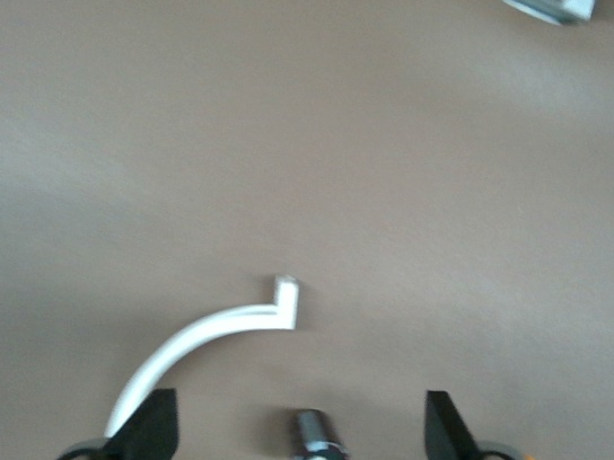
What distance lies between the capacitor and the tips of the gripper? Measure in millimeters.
About 61 mm.
